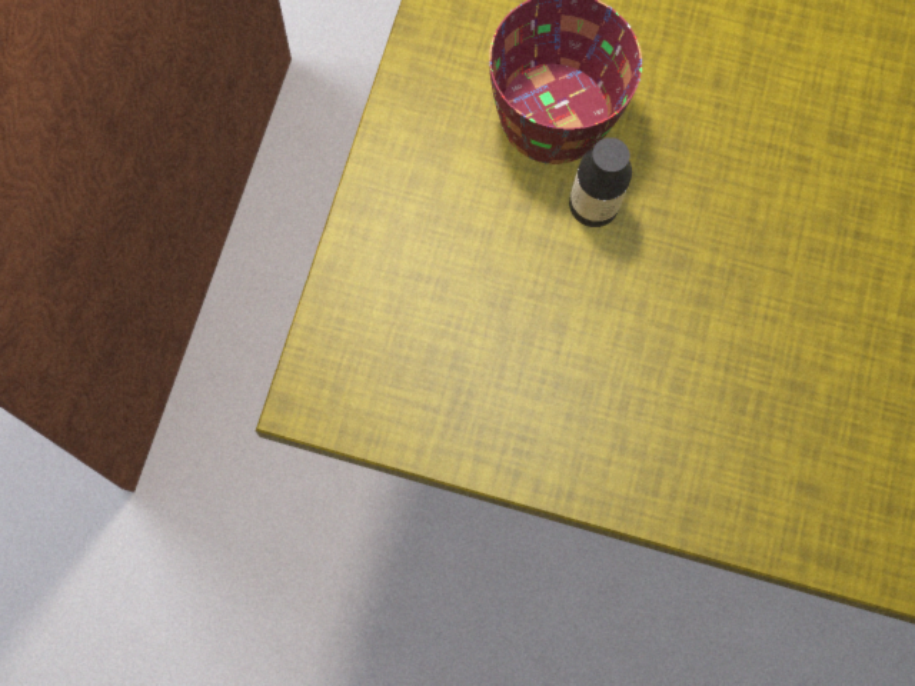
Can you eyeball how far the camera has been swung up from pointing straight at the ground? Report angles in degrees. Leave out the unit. 16
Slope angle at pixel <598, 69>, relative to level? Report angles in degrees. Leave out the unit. 79
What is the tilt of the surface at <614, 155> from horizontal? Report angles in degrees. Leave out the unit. 0
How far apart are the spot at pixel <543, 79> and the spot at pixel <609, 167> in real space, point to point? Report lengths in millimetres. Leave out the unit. 166
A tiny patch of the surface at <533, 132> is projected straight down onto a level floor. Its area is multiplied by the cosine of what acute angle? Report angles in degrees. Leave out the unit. 84
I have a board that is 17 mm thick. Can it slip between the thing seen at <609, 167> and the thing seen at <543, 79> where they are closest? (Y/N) N.
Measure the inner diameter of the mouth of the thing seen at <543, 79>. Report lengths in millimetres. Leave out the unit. 124
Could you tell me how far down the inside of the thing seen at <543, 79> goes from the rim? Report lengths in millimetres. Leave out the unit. 93
